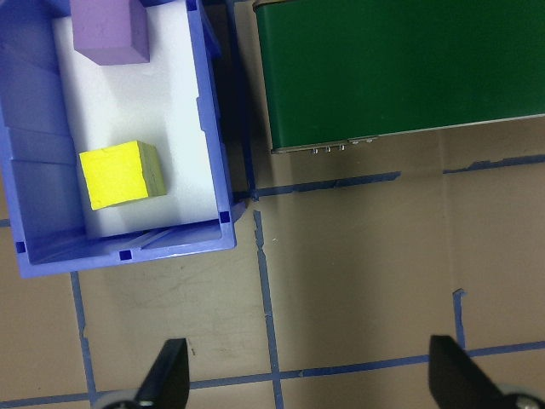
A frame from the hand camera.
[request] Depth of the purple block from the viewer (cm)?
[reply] 39.8 cm or so.
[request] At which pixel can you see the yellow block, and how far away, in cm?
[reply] (118, 174), 40.0 cm
